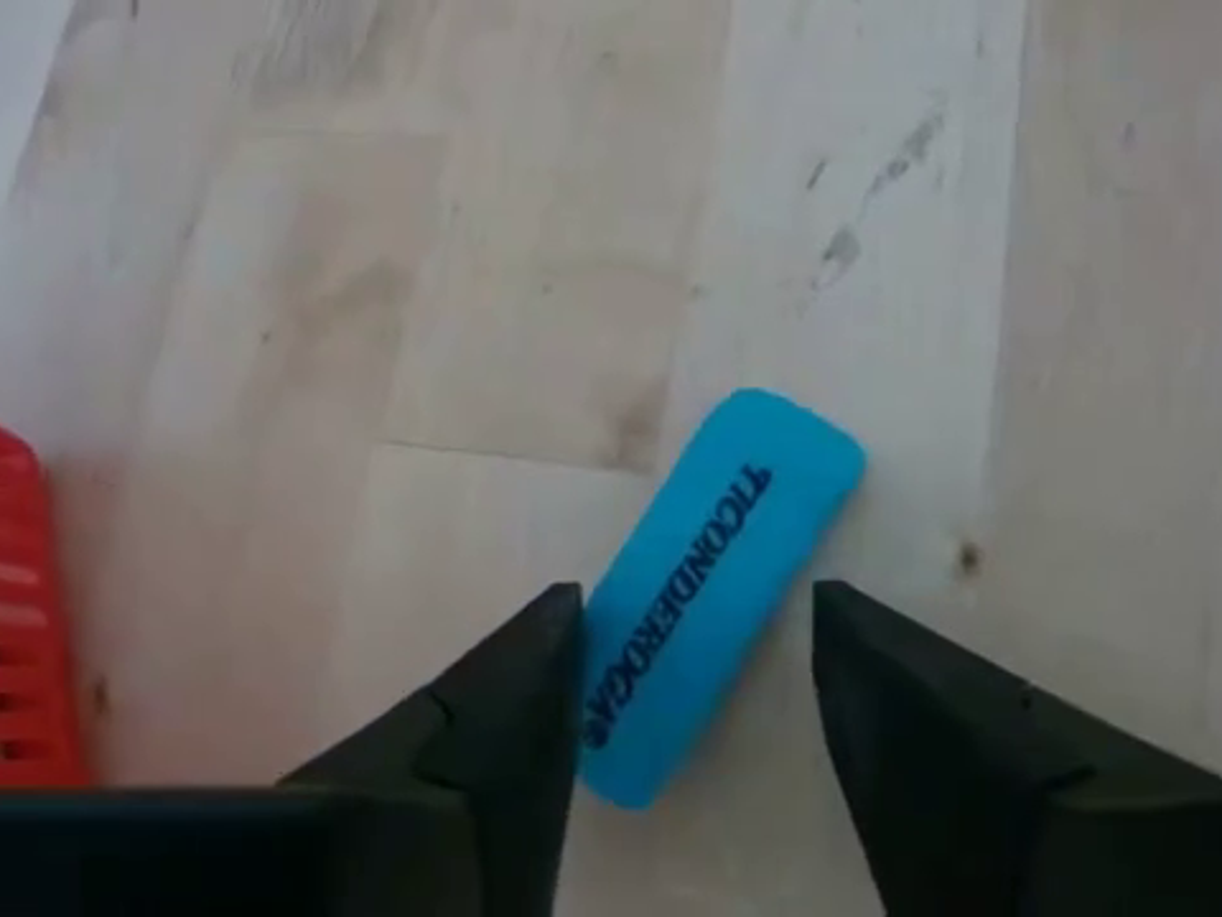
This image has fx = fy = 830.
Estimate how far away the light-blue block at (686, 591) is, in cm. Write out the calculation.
Physical size ~ 2.0 cm
Endpoints: (619, 550), (758, 636)
Apparent size = sqrt((758 - 619)**2 + (636 - 550)**2) = 163 px
Distance from the camera = focal length * physical size / apparent size = 830 * 2.0 / 163 = 10.2 cm
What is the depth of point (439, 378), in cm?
12.5
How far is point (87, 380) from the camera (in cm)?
13.8
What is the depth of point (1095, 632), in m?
0.101
